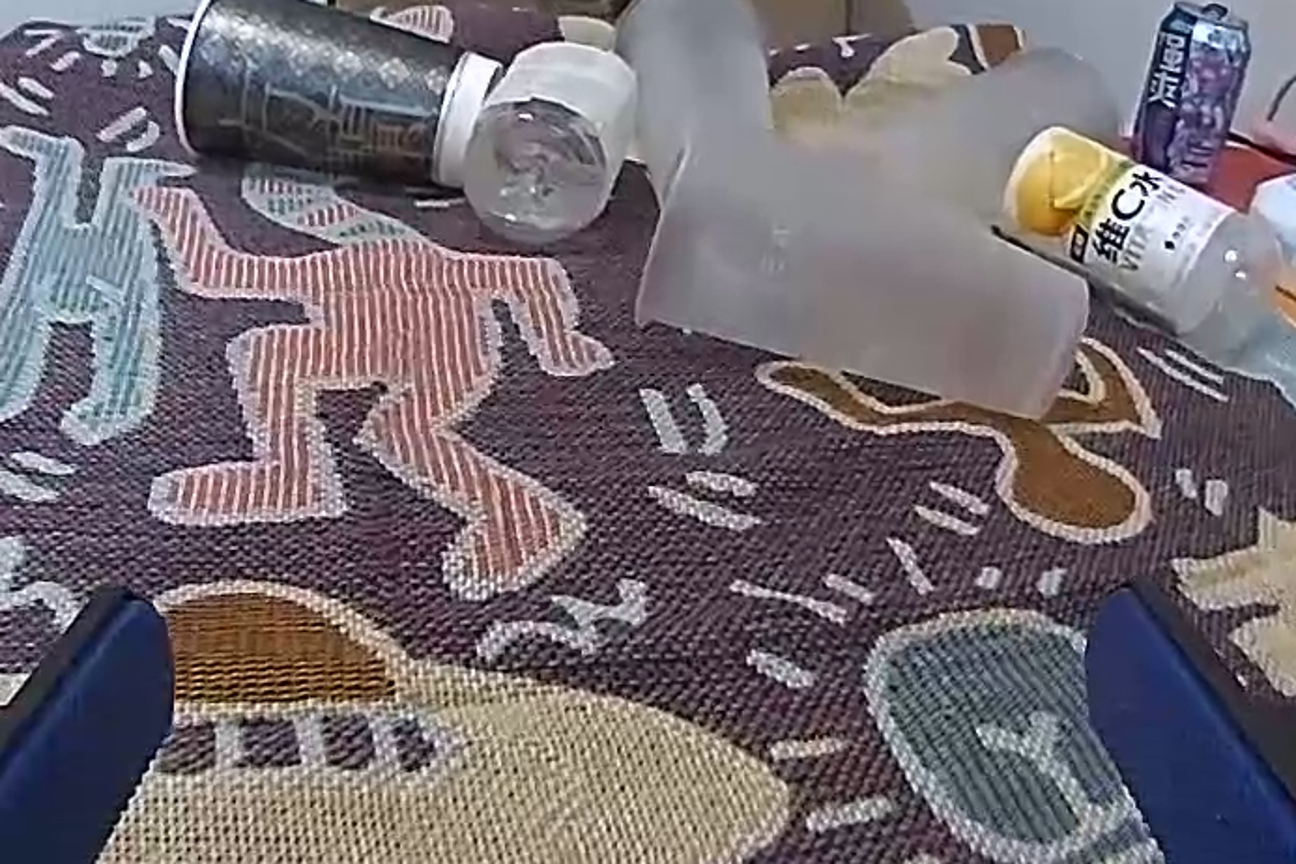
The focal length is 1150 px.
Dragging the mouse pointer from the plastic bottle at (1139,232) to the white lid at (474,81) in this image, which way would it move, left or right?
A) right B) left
B)
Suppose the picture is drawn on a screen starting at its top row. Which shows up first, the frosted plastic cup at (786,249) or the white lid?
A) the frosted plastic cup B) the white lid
B)
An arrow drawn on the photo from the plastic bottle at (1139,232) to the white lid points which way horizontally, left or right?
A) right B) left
B)
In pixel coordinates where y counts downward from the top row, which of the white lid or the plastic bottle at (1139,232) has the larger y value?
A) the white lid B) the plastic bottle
B)
